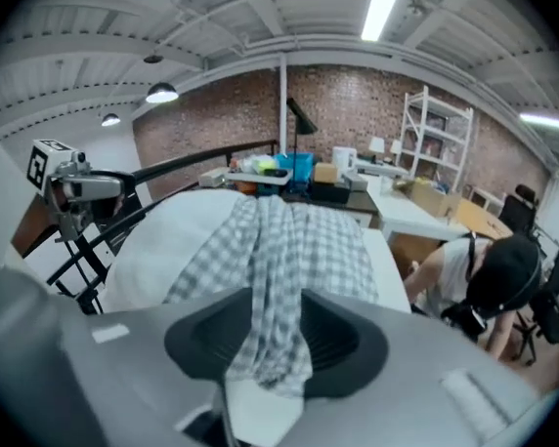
- please estimate depth for the spot at <214, 149>
I need it in centimetres. Reply in plain English.
- Along the camera's viewing axis, the spot at <214, 149> is 118.0 cm out.
- please estimate depth for the spot at <217, 96>
I need it in centimetres. Reply in plain English.
- Along the camera's viewing axis, the spot at <217, 96> is 240.5 cm out.
- please estimate depth for the spot at <336, 317>
I need it in centimetres. Reply in plain English.
- Along the camera's viewing axis, the spot at <336, 317> is 6.2 cm out.
